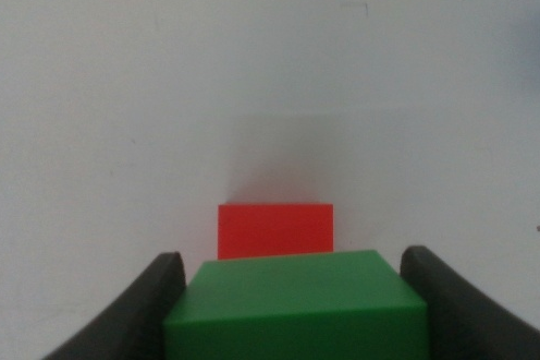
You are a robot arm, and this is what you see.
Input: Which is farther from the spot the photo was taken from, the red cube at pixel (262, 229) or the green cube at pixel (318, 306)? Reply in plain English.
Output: The red cube, I'd say.
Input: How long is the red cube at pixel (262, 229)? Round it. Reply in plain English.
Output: About 4 centimeters, I think.
